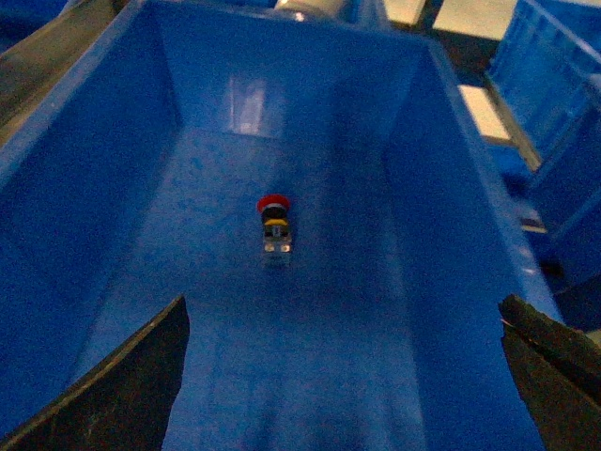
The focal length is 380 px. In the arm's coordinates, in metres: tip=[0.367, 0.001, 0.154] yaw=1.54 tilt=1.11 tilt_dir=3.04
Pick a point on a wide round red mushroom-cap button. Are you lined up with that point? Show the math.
Wide round red mushroom-cap button: pixel (269, 199)
Where the gripper would land, going straight down: (284, 430)
Error right in the picture ~ -0.020 m
Error up in the picture ~ 0.241 m
Picture right, in the arm's axes = (cos(yaw), sin(yaw)) = (cos(1.54), sin(1.54)) = (0.031, 1.000)
Picture up, in the arm's axes = (-sin(yaw), cos(yaw)) = (-1.000, 0.031)
Move = error right * picture right + error up * picture up = -0.020 * (0.031, 1.000) + 0.241 * (-1.000, 0.031) = (-0.242, -0.013) m
New position = tip + move = (0.367, 0.001) + (-0.242, -0.013) = (0.125, -0.012) m
Distance to move = sqrt((-0.242)**2 + (-0.013)**2) = 0.242 m
Lined up (within 0.02 m)? 0.242 >= 0.02, so no
